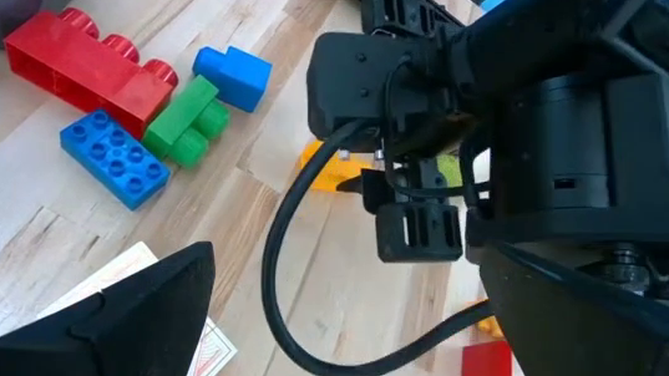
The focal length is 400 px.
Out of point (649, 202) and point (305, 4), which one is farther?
point (305, 4)

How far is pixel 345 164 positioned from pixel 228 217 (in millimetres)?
112

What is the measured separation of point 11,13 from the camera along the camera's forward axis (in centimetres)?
25.2

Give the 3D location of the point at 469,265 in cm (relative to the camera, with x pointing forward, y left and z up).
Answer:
(40.1, -13.2, -7.7)

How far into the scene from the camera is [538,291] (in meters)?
0.086

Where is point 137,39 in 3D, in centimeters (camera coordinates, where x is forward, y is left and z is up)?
(32.2, 16.1, 12.2)

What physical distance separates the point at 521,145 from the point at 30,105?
297mm

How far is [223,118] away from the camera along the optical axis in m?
0.304

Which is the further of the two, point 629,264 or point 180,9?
point 180,9

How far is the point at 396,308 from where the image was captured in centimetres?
34.0

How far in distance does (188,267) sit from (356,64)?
0.147 meters

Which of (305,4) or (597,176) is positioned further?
(305,4)

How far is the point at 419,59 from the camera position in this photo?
0.204 meters

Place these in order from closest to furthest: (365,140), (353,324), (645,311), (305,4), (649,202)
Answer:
(645,311) < (649,202) < (365,140) < (353,324) < (305,4)

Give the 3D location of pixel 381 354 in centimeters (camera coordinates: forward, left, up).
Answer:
(31.5, -3.7, -13.0)

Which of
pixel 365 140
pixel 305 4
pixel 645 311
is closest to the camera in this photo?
pixel 645 311

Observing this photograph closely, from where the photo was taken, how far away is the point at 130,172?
0.256 meters

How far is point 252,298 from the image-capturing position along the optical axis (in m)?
0.283

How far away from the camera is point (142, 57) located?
1.041 ft

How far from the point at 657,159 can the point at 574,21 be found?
0.165 ft

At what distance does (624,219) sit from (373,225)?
24.9 cm

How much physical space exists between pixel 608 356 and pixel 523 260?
0.090 feet

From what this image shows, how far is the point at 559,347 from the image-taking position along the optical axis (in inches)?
3.15
